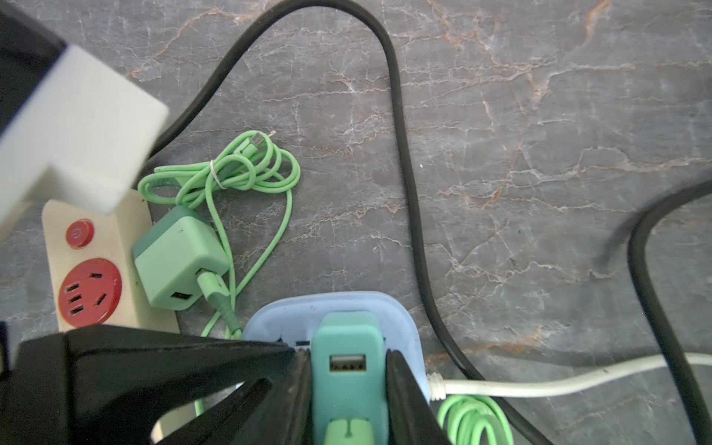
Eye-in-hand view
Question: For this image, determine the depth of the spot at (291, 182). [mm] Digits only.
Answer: 173

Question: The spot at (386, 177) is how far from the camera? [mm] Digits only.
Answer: 176

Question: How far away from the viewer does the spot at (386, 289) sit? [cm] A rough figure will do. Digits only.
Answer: 16

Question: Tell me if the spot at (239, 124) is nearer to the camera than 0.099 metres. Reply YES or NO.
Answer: NO

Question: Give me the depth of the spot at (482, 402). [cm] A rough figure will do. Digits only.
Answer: 14

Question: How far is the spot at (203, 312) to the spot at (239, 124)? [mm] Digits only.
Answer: 130

